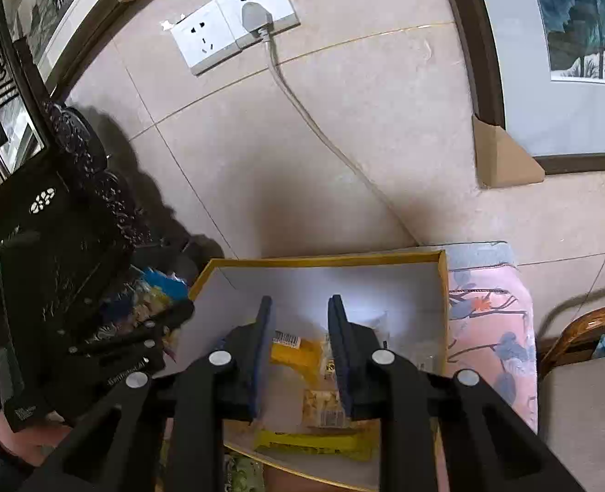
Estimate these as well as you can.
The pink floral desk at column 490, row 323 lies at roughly 11.4 inches from the camera.
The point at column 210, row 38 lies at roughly 10.9 inches from the camera.
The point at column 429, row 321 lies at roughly 12.6 inches from the camera.
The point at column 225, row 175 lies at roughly 17.5 inches from the camera.
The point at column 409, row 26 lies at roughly 8.6 inches from the camera.
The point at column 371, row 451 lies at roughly 9.1 inches from the camera.
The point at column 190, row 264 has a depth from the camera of 20.3 inches.
